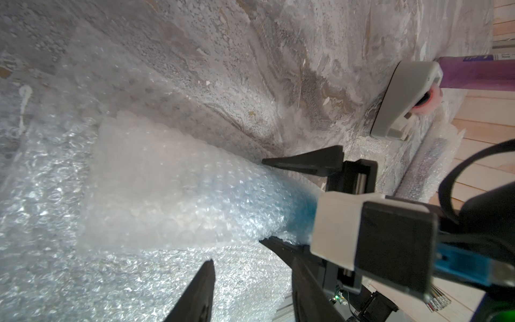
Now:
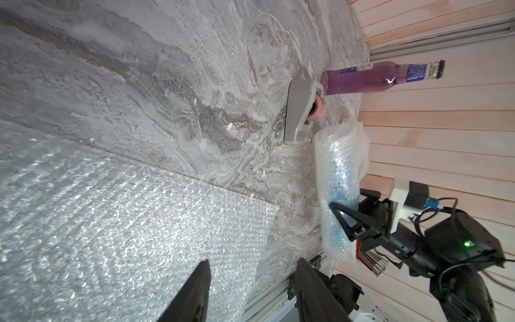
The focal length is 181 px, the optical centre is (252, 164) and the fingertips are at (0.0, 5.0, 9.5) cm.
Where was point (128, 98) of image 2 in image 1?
[247, 43]
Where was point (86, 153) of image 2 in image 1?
[199, 98]
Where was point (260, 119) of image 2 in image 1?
[356, 100]
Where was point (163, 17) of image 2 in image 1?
out of view
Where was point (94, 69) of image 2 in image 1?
[227, 1]
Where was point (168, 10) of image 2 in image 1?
out of view
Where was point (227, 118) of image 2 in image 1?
[326, 91]
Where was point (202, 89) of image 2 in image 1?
[314, 50]
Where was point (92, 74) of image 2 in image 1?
[223, 8]
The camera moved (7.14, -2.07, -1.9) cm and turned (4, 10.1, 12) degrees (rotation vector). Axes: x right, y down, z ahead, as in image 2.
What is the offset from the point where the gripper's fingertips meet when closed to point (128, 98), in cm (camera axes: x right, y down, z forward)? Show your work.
Same point in image 1: (247, 43)
Lens distortion: small
With the camera's turn undone = (247, 43) rotated by (-4, -10.1, -12) degrees = (192, 64)
Disparity in x = 192 - 128 = 64 px
Pixels from centre = 192 - 252 = -60 px
Depth = (focal length × move right - pixels from centre × move ahead) / disparity = (181 × 7.14 - (-60) × (-1.9)) / 64 = (1292.34 - 114) / 64 = 1178.34 / 64 = 18.4 cm
Right of the camera ≈ -12.7 cm
Down from the camera ≈ -6.4 cm
Offset = (right, down, depth) - fingertips = (-12.7, -6.4, 18.4) - (0.0, 5.0, 9.5) = (-12.7, -11.4, 8.9) cm
Between the fingers? no
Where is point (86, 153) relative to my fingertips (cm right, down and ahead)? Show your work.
Same point in image 1: (199, 98)
Lens distortion: small
With the camera's turn undone = (199, 98) rotated by (-4, -10.1, -12) degrees = (151, 124)
Disparity in x = 151 - 86 = 65 px
Pixels from centre = 151 - 252 = -101 px
Depth = (focal length × move right - pixels from centre × move ahead) / disparity = (181 × 7.14 - (-101) × (-1.9)) / 65 = (1292.34 - 191.9) / 65 = 1100.44 / 65 = 16.9 cm
Right of the camera = (x - centre x) × depth / focal length = (86 - 252) × 16.9 / 181 = -15.5 cm
Down from the camera = (y - centre y) × depth / focal length = (153 - 164) × 16.9 / 181 = -1.0 cm
Offset = (right, down, depth) - fingertips = (-15.5, -1.0, 16.9) - (0.0, 5.0, 9.5) = (-15.5, -6.0, 7.4) cm
Between the fingers? no
